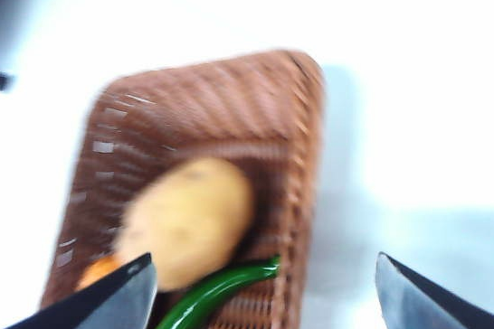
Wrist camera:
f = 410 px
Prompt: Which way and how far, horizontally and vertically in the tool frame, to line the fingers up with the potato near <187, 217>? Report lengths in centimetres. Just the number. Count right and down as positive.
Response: [-4.6, 3.2]

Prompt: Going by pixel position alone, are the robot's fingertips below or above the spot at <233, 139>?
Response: below

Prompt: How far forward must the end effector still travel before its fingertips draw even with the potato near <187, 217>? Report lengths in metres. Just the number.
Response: 0.101

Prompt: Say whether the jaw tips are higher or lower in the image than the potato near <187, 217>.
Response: lower

